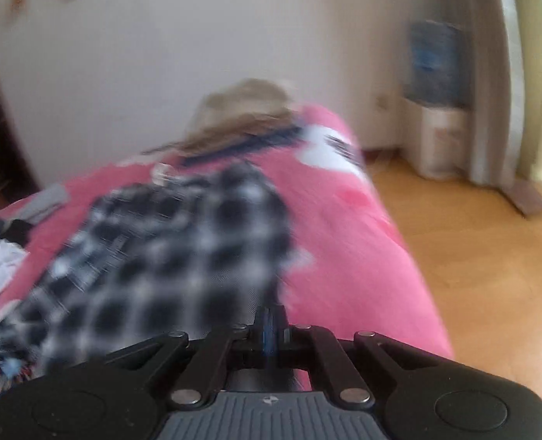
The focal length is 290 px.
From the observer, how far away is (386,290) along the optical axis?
216mm

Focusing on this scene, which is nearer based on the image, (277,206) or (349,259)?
(349,259)

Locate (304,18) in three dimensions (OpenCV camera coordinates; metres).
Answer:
(0.151, -0.931, 1.098)

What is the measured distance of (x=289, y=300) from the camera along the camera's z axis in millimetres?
215

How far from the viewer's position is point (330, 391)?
6.2 centimetres

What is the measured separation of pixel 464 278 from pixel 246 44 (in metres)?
1.307

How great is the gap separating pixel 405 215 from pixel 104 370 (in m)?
1.219

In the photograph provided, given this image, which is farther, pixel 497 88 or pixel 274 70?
pixel 274 70

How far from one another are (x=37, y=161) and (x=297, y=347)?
2066mm

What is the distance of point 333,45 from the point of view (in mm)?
1180

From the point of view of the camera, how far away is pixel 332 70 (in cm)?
125.5

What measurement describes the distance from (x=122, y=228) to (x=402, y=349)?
37.5 cm

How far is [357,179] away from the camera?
0.385 meters

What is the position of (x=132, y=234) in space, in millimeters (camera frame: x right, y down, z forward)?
(-176, 16, 342)

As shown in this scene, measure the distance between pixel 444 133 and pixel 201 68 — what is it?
1.191 m

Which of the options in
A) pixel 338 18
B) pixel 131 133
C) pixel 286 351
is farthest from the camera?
pixel 131 133

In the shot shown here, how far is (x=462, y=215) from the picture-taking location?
1.043m

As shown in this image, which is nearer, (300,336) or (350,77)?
(300,336)

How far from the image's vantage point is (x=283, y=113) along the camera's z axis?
460mm

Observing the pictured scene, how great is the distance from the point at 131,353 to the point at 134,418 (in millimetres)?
29

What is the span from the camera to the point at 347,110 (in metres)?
1.381

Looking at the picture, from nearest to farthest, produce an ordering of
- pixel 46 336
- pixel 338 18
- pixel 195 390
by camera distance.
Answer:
pixel 195 390 < pixel 46 336 < pixel 338 18

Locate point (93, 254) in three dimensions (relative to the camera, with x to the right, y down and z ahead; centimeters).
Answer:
(-22.8, 4.1, 32.3)
